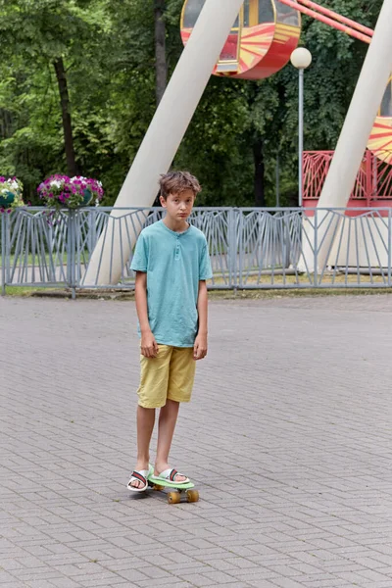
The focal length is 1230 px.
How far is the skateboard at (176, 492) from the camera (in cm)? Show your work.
Endpoints: (148, 487), (199, 495)
Actual size ~ 25.3 cm
Apparent size = sqrt((199 - 148)**2 + (495 - 487)**2) = 52 px
Depth = focal length * actual size / apparent size = 1230 * 25.3 / 52 = 598.4 cm
